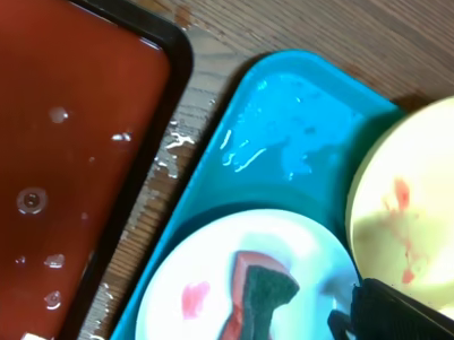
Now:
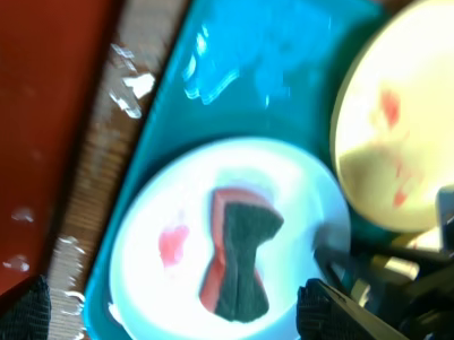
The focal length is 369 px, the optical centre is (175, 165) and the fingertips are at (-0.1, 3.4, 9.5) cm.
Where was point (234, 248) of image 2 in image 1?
[252, 309]
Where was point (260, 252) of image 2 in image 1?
[276, 315]
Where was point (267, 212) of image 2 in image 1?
[285, 279]
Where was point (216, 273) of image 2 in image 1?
[233, 331]
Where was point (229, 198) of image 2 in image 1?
[251, 261]
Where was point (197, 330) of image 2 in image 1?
out of view
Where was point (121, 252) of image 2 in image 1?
[148, 301]
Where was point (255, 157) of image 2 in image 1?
[277, 227]
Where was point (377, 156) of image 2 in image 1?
[388, 236]
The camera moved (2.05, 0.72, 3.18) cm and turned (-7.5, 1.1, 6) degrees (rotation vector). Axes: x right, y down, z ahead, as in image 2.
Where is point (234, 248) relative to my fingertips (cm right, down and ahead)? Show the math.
Same point in image 1: (252, 309)
Lens distortion: small
Without the rotation = (252, 309) rotated by (7.5, -1.1, -6) degrees = (253, 247)
Disparity in x = 253 - 234 = 19 px
Pixels from centre = 253 - 175 = 78 px
Depth = (focal length * move right - pixels from centre * move ahead) / disparity = (369 * 2.05 - 78 * 3.18) / 19 = (756.45 - 248.04) / 19 = 508.41 / 19 = 26.8 cm
Right of the camera = (x - centre x) * depth / focal length = (234 - 175) * 26.8 / 369 = 4.3 cm
Down from the camera = (y - centre y) * depth / focal length = (248 - 165) * 26.8 / 369 = 6.0 cm
Offset = (right, down, depth) - fingertips = (4.3, 6.0, 26.8) - (-0.1, 3.4, 9.5) = (4.4, 2.6, 17.3) cm
If I closed now, would that point be between the fingertips? no
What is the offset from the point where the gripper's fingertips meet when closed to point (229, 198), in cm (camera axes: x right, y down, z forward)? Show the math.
Same point in image 1: (251, 261)
Lens distortion: small
Without the rotation = (251, 261) rotated by (7.5, -1.1, -6) degrees = (249, 203)
Disparity in x = 249 - 229 = 20 px
Pixels from centre = 249 - 175 = 74 px
Depth = (focal length * move right - pixels from centre * move ahead) / disparity = (369 * 2.05 - 74 * 3.18) / 20 = (756.45 - 235.32) / 20 = 521.13 / 20 = 26.1 cm
Right of the camera = (x - centre x) * depth / focal length = (229 - 175) * 26.1 / 369 = 3.8 cm
Down from the camera = (y - centre y) * depth / focal length = (198 - 165) * 26.1 / 369 = 2.3 cm
Offset = (right, down, depth) - fingertips = (3.8, 2.3, 26.1) - (-0.1, 3.4, 9.5) = (3.9, -1.1, 16.6) cm
If I closed now, would that point be between the fingertips? no
